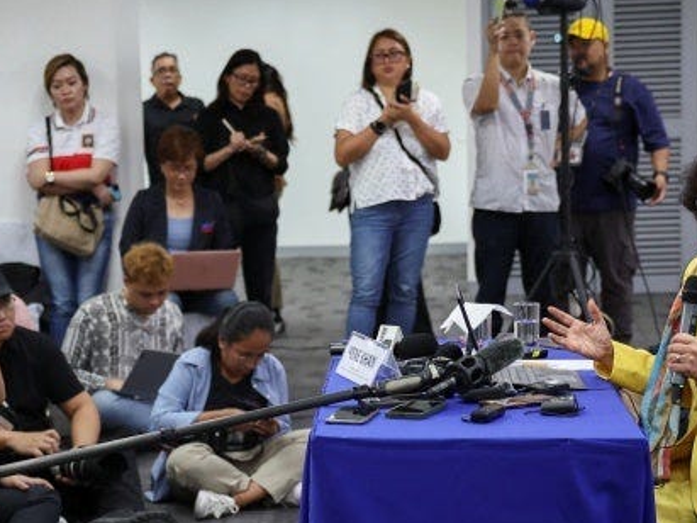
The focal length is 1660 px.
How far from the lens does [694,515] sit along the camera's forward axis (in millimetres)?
3244

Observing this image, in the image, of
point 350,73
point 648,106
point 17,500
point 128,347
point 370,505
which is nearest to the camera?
point 370,505

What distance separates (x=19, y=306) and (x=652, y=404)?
11.0 ft

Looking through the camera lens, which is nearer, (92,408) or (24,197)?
(92,408)

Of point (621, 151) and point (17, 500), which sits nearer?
point (17, 500)

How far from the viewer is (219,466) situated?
564cm

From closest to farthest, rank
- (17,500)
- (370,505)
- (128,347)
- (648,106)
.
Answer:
(370,505) → (17,500) → (128,347) → (648,106)

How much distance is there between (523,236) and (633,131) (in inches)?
35.7

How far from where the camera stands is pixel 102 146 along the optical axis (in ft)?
26.4

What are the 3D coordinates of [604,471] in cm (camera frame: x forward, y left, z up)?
(288, -44, -36)

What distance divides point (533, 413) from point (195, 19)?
1138cm

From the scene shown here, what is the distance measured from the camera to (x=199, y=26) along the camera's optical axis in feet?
46.3

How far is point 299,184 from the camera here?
1427 centimetres

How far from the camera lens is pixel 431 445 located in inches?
113

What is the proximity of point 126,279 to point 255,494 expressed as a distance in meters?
1.04

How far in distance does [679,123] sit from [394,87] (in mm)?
4233

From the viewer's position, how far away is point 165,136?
7.37 m

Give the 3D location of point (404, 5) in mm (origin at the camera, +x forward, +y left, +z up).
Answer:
(14088, -464, 2129)

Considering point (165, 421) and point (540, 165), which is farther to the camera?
point (540, 165)

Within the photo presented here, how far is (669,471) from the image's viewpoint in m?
3.34

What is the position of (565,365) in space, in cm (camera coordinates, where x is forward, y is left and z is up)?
(373, -48, -23)

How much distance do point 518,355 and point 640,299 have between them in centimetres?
776

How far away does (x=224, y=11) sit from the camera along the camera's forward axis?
14.1 m
